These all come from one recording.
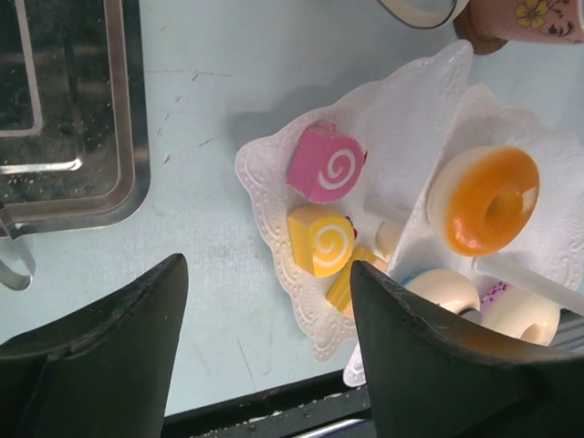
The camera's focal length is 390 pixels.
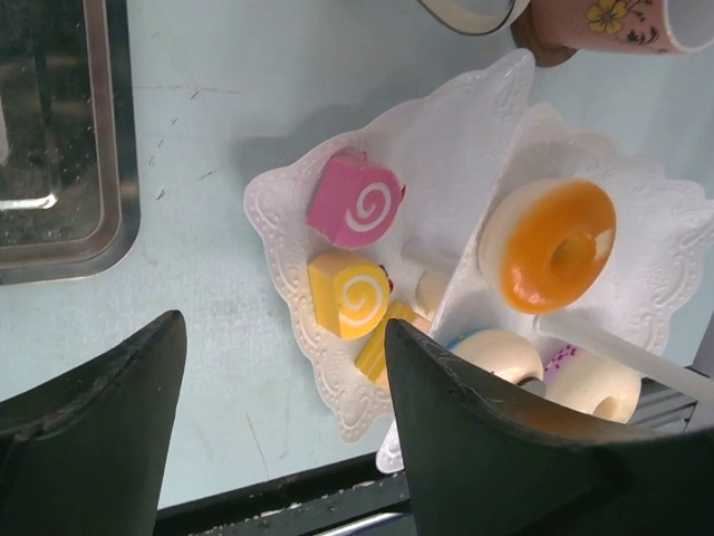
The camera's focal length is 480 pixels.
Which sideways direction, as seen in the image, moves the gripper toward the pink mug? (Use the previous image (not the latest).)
right

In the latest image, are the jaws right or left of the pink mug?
left

